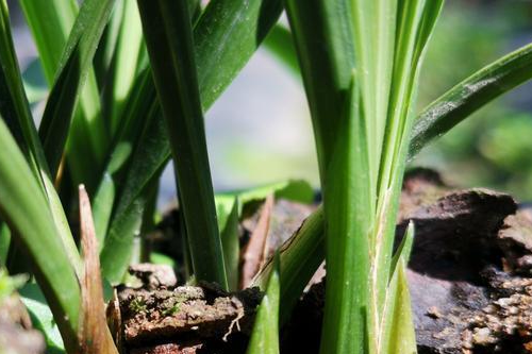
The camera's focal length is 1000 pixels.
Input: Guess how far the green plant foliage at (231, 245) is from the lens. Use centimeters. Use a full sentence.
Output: The range from the camera to the green plant foliage at (231, 245) is 36.1cm.
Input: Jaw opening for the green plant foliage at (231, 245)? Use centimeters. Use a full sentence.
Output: The width across the green plant foliage at (231, 245) works out to 0.7cm.
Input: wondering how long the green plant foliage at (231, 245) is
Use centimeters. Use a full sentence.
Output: Physically, the green plant foliage at (231, 245) is about 3.4cm in length.
